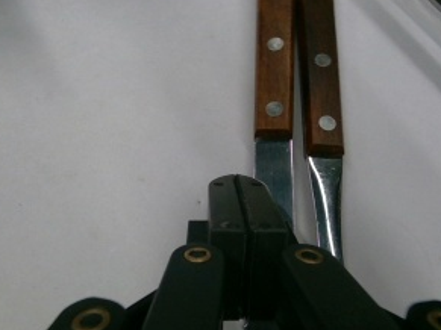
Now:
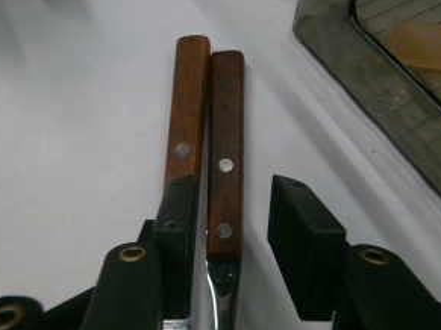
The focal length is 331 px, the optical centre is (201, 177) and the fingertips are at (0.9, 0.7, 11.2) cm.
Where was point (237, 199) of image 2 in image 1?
[337, 92]
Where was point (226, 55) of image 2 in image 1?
out of view
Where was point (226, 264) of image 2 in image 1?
[328, 158]
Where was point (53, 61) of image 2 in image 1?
out of view
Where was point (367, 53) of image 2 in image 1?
out of view
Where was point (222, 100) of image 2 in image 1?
out of view
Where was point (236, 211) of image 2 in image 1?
[336, 104]
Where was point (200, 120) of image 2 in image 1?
[292, 15]
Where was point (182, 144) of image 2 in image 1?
[275, 38]
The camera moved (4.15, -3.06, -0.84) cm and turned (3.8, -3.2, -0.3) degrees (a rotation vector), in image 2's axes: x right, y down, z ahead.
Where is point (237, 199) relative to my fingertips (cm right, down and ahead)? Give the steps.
In image 1: (337, 92)
Lens distortion: small
With the camera's turn undone = (337, 92) rotated by (-3.8, 3.2, 0.3) degrees = (357, 114)
Disparity in x = 357 - 237 = 120 px
Pixels from centre = 357 - 201 = 156 px
Depth = (focal length × move right - pixels from centre × move ahead) / disparity = (331 × 4.15 - 156 × (-0.84)) / 120 = (1373.65 - (-131.04)) / 120 = 1504.69 / 120 = 12.5 cm
Right of the camera = (x - centre x) × depth / focal length = (237 - 201) × 12.5 / 331 = 1.4 cm
Down from the camera = (y - centre y) × depth / focal length = (199 - 177) × 12.5 / 331 = 0.8 cm
Offset = (right, down, depth) - fingertips = (1.4, 0.8, 12.5) - (0.9, 0.7, 11.2) = (0.5, 0.1, 1.3) cm
If I closed now, would that point be between the fingertips? maybe
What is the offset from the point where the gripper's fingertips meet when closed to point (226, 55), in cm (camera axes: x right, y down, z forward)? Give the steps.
In image 1: out of view, so can't triangulate
Depth ≈ 15.4 cm
Right of the camera = (x - centre x) × depth / focal length = (226 - 201) × 15.4 / 331 = 1.2 cm
Down from the camera = (y - centre y) × depth / focal length = (55 - 177) × 15.4 / 331 = -5.7 cm
Offset = (right, down, depth) - fingertips = (1.2, -5.7, 15.4) - (0.9, 0.7, 11.2) = (0.3, -6.4, 4.2) cm
If I closed now, would that point be between the fingertips? no
